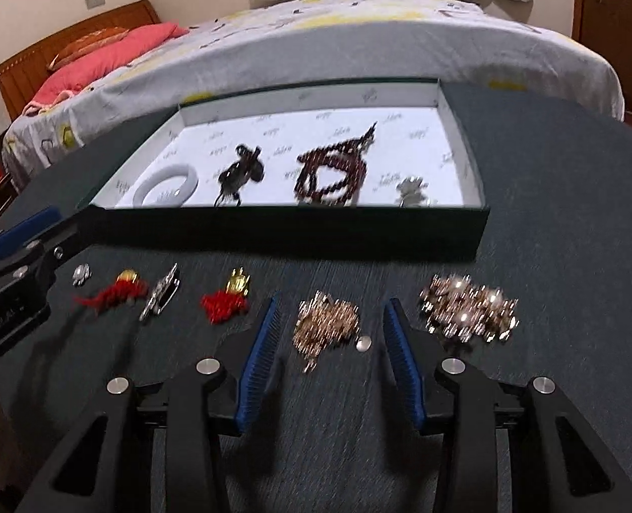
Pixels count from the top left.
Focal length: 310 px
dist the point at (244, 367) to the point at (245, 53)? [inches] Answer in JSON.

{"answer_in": 22.2}

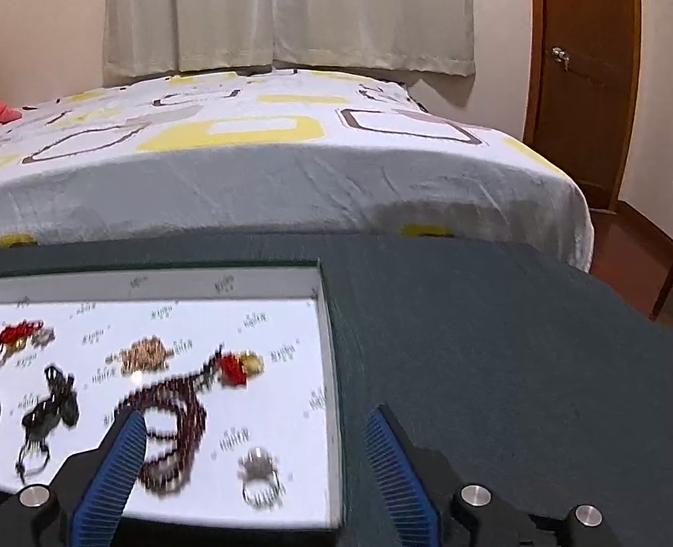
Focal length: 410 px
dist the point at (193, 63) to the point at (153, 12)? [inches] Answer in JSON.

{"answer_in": 12.6}

